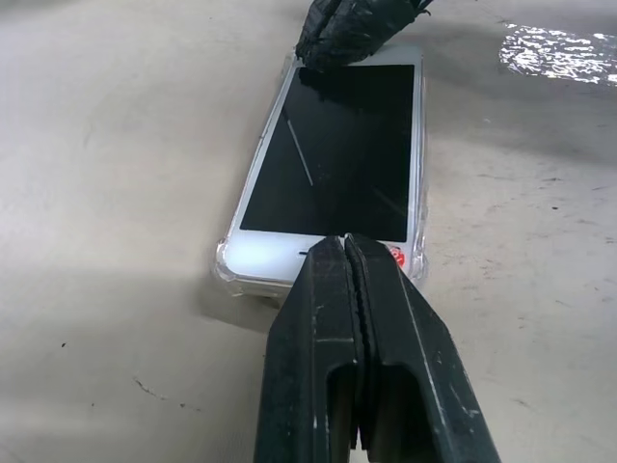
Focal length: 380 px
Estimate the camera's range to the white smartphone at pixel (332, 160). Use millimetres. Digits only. 135
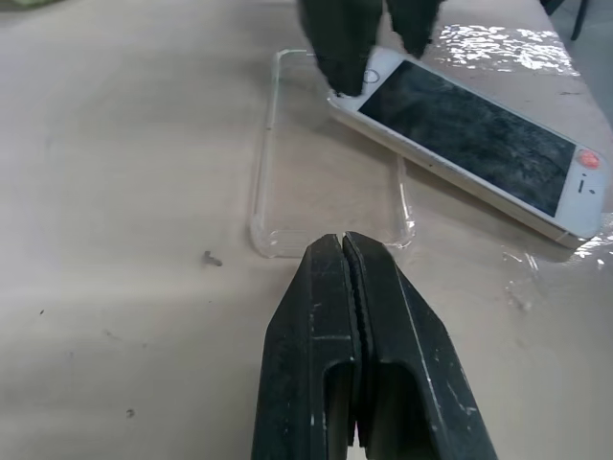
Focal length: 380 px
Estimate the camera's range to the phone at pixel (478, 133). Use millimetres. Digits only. 164
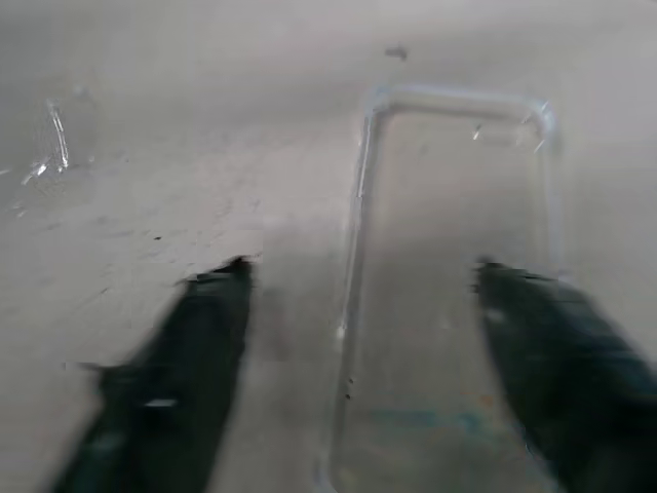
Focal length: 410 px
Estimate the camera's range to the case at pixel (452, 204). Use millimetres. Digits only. 128
